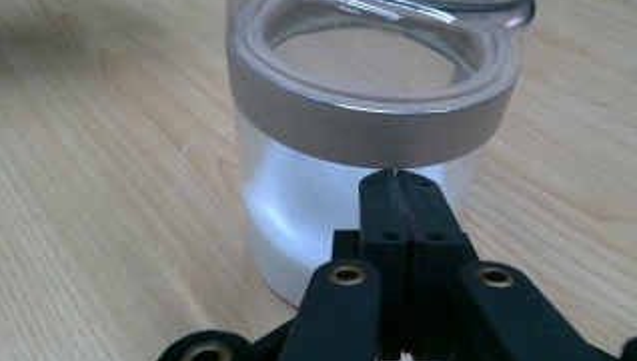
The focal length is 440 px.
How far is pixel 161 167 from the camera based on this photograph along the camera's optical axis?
208 mm

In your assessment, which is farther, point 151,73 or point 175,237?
point 151,73

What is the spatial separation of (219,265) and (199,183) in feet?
0.153

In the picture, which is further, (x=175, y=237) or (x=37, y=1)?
(x=37, y=1)

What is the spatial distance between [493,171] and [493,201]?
0.023 metres

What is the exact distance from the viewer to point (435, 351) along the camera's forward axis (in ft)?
0.262

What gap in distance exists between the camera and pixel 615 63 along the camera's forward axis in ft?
1.026

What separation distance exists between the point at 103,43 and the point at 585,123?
0.303 m

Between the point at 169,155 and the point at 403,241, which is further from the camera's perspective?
the point at 169,155

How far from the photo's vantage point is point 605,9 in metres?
0.390

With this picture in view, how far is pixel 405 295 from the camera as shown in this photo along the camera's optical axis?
0.264ft

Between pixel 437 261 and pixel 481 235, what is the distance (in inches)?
4.76

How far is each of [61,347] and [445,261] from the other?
0.132 metres

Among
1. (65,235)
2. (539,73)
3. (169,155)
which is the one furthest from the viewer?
(539,73)

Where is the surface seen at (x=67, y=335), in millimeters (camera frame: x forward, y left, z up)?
(149, 82, -51)

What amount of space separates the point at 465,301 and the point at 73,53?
0.933ft

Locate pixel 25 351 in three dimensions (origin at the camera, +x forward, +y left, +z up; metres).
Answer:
(0.145, 0.093, -0.055)

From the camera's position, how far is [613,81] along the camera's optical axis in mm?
293

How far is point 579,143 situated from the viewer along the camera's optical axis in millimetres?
239

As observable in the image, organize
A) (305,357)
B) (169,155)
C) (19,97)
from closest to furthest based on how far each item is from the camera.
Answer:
(305,357), (169,155), (19,97)

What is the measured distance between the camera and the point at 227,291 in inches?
6.40

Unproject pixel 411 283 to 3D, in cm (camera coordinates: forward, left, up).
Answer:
(7.9, -1.7, -1.9)

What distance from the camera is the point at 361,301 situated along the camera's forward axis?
0.216ft
